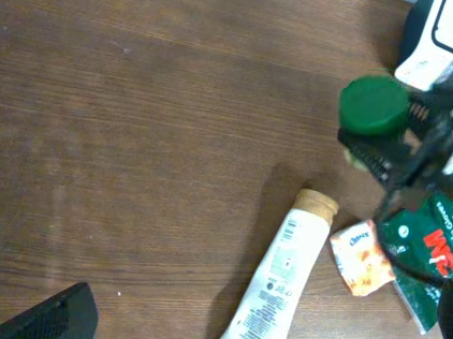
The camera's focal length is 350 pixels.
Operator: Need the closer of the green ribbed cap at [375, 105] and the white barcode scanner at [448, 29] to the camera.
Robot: The green ribbed cap
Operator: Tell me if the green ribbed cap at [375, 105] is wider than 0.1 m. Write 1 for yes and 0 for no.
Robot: 0
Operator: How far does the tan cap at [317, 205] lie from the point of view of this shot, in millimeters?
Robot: 370 mm
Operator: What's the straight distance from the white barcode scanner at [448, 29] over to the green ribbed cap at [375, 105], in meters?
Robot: 0.196 m
